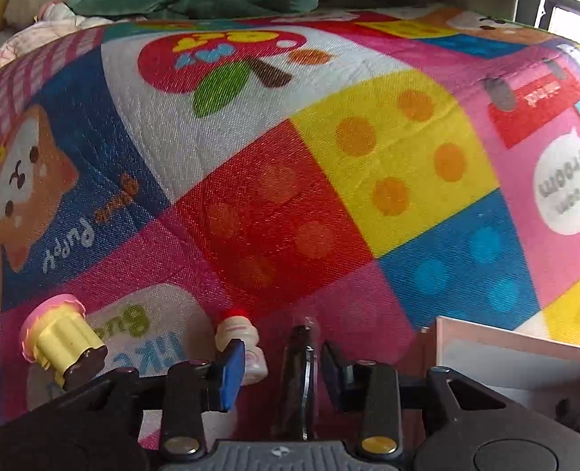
How far would I have to move to get from the cupcake at pixel (60, 344) to the bottle at pixel (238, 330) in a straight line? Answer in cm. Just the number.

11

Say the depth of the cupcake at pixel (60, 344). Answer in cm. Just the number.

15

What's the depth of the bottle at pixel (238, 330) in this frame? Answer in cm. Just the number.

19

Need depth of the spot at (148, 115) from the camera. Answer in cm. Just the number.

21

